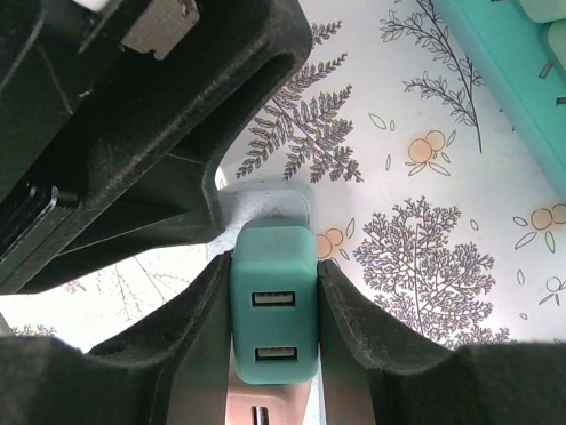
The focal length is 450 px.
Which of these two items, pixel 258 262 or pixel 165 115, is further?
pixel 258 262

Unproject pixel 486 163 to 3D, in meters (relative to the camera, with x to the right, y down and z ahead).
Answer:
(0.087, -0.021, 0.191)

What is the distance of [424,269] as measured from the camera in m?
0.20

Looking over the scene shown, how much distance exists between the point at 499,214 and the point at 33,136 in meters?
0.18

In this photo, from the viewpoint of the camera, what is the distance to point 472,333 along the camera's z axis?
0.21m

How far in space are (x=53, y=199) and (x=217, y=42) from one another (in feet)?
0.14

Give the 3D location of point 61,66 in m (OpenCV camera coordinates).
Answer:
(-0.029, -0.019, 0.058)

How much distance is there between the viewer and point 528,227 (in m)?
0.20

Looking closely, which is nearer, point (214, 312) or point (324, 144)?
point (214, 312)

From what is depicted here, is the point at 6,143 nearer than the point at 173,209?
Yes

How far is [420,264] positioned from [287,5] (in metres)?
0.16

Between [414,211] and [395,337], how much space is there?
0.401 ft

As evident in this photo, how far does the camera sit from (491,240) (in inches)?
7.82

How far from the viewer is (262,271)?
5.08 inches

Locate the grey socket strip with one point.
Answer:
(263, 205)

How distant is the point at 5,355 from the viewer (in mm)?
34

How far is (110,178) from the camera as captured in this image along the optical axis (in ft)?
0.27

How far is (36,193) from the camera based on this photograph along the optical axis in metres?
0.09
